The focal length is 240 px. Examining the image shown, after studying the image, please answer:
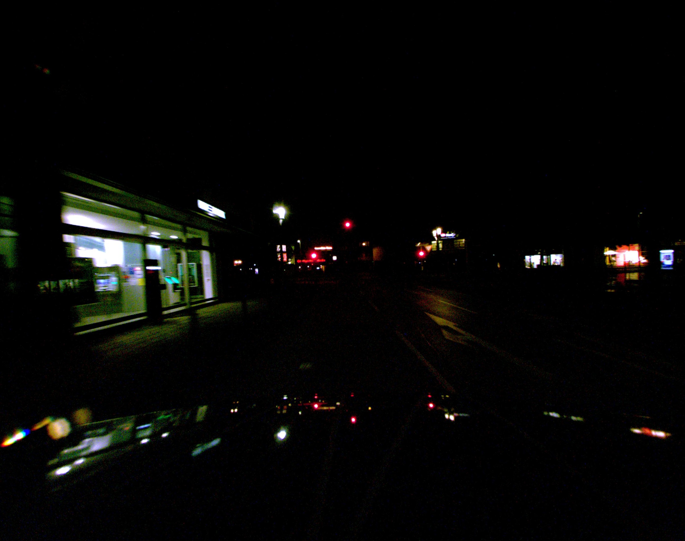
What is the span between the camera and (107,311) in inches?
373

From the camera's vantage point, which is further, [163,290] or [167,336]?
[163,290]

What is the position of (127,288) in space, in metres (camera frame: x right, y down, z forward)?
(-9.04, 0.63, 10.04)

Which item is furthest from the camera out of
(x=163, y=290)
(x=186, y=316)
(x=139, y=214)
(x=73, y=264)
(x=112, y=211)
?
(x=186, y=316)

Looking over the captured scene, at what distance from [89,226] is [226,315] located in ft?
16.6

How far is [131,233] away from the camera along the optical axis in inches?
375

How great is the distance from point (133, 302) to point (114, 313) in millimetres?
706

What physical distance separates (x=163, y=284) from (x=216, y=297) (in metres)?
3.26

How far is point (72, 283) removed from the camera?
5.80 m

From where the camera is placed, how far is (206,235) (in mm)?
11570

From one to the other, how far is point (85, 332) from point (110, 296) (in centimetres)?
519

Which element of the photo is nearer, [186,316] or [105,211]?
[105,211]

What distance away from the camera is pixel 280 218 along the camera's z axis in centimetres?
1138

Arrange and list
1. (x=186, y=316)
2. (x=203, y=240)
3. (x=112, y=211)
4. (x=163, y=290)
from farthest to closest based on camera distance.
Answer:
(x=203, y=240) > (x=186, y=316) > (x=163, y=290) > (x=112, y=211)

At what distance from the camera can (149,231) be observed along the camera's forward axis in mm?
9100

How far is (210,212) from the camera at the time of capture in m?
8.43

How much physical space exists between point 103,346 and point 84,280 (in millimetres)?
1894

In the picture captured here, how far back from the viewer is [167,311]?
8.56 m

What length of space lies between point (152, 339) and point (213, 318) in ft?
8.30

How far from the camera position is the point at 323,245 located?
201 ft

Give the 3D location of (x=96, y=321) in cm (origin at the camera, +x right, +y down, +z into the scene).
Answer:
(-961, 186, 934)

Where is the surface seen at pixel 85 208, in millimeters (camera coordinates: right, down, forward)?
(-6666, -1666, 6204)

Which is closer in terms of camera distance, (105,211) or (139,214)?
(105,211)
